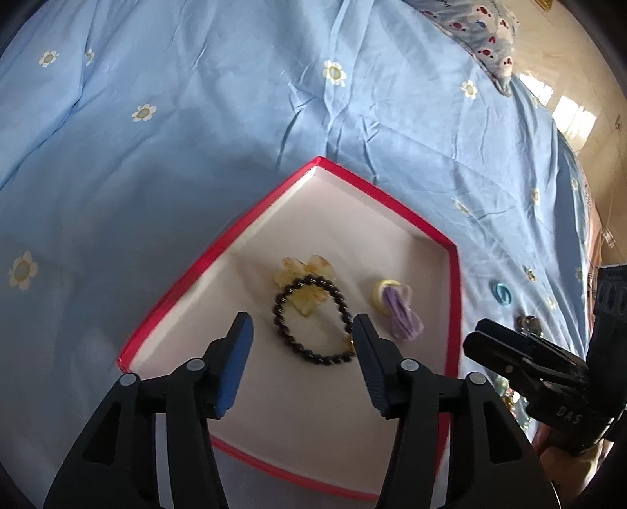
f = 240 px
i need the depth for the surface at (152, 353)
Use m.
0.122m from the camera.
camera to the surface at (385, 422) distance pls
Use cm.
13.8cm or so.
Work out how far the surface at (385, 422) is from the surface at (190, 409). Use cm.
About 14.7cm.
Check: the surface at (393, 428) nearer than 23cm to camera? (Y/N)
Y
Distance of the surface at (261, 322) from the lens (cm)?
Estimated at 16.1cm.
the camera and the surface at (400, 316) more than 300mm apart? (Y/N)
N
